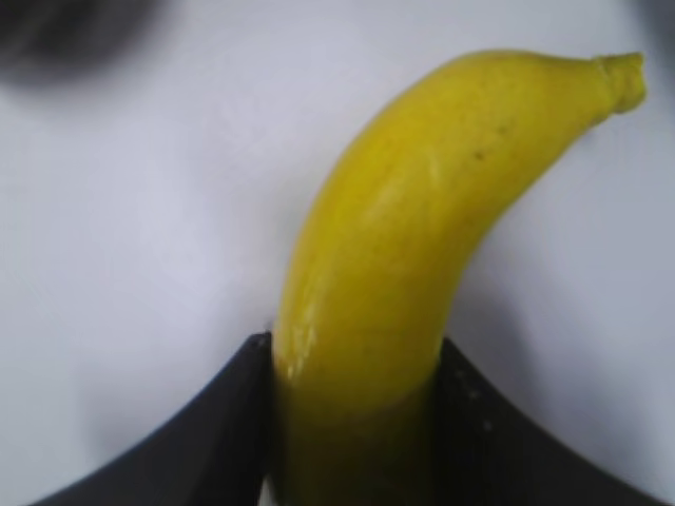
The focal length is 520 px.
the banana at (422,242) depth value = 3.3 inches
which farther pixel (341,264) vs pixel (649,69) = pixel (649,69)
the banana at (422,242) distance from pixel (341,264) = 0.5 inches
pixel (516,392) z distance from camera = 5.6 inches
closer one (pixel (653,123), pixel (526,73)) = pixel (526,73)
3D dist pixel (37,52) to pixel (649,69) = 6.2 inches
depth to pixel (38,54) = 5.3 inches
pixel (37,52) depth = 5.3 inches
